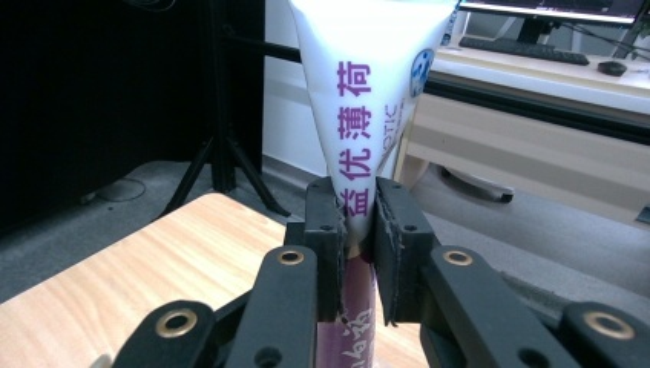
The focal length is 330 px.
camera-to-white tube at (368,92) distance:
7.8cm
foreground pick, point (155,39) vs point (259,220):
Point (259,220)
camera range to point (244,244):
46.6cm
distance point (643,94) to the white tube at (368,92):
120.7cm
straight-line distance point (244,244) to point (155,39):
119.9cm
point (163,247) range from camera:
44.7cm
